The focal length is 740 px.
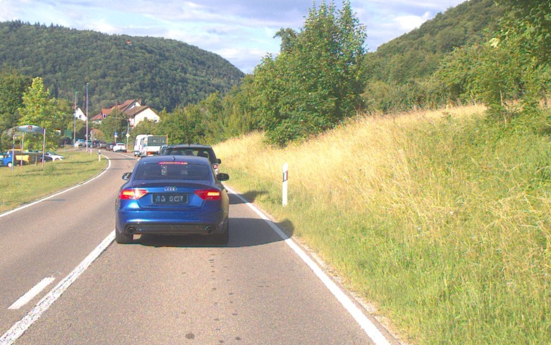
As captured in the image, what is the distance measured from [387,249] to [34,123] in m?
65.0

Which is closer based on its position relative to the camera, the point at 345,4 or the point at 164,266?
the point at 164,266

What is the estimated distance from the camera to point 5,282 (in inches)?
329

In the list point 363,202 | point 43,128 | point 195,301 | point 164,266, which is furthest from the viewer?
point 43,128

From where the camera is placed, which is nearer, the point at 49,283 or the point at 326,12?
the point at 49,283

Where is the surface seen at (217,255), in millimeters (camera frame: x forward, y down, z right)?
(10761, 1139, -846)

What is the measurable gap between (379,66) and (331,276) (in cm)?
3304

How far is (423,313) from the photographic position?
6695mm

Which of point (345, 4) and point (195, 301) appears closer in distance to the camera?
point (195, 301)

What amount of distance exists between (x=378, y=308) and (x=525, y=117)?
13286 mm

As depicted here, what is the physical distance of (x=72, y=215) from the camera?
16.7m

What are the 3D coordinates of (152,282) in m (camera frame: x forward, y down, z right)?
(8.49, 1.20, -1.42)

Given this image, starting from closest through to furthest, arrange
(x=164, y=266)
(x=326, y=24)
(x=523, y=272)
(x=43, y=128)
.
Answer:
(x=523, y=272), (x=164, y=266), (x=326, y=24), (x=43, y=128)

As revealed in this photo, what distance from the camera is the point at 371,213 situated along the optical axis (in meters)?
14.3

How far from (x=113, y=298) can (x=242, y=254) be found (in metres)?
3.58

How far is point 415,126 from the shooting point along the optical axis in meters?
28.3

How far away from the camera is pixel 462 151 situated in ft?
63.5

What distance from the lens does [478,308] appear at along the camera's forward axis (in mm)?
6165

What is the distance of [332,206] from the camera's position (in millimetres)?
16303

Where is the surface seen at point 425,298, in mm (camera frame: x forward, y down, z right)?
(7082, 1124, 1400)

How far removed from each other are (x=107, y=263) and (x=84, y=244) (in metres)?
2.15

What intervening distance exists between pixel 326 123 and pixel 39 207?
23.8 meters

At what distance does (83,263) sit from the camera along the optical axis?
976cm
